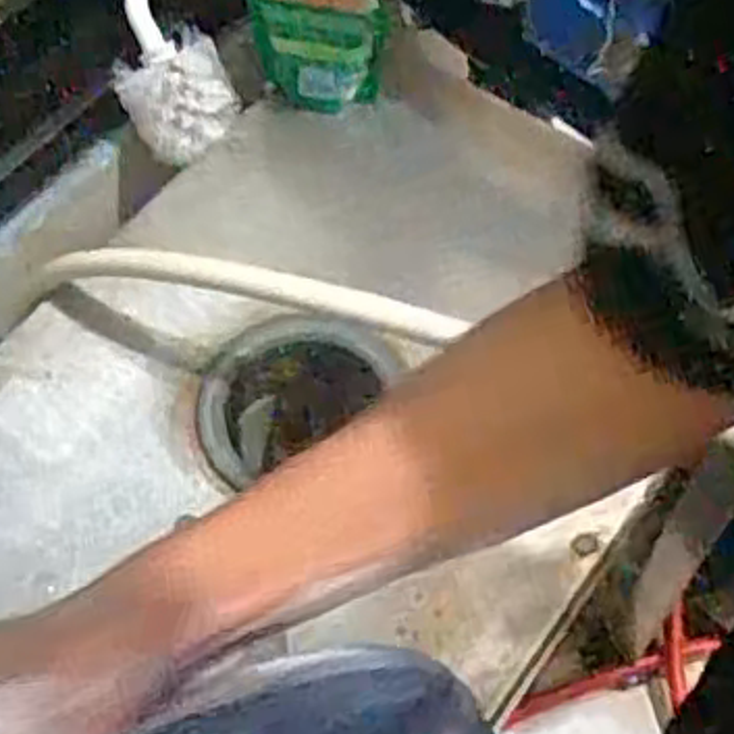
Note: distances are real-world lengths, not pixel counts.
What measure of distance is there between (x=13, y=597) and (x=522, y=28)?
19.62 inches

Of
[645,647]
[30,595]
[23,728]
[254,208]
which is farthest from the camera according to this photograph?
[645,647]

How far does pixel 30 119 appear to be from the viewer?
0.780 m

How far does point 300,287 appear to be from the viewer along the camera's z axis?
62.4 cm

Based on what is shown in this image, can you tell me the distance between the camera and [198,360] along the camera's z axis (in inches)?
28.58

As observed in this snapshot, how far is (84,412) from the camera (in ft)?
2.266

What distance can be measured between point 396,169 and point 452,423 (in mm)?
437

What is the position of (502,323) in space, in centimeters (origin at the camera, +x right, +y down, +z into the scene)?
(5.0, -1.6, 43.5)

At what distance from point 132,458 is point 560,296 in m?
0.335

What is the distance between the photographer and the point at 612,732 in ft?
4.377

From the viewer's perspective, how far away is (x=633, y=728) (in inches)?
52.74

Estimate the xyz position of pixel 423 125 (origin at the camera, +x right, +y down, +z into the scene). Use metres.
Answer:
(0.040, -0.170, 0.819)

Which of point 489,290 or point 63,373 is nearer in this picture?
point 63,373

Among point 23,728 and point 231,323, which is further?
point 231,323

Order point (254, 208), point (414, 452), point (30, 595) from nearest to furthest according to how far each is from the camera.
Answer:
point (414, 452), point (30, 595), point (254, 208)

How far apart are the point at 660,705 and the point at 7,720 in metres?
1.144

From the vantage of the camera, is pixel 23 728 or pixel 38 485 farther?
pixel 38 485

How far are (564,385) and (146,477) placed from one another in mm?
336

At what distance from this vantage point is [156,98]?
0.790m

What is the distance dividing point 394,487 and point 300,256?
1.423 ft

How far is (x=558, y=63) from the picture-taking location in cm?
81.0

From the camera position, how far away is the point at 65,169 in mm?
811

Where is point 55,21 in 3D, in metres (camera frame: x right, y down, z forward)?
(-0.211, -0.233, 0.768)
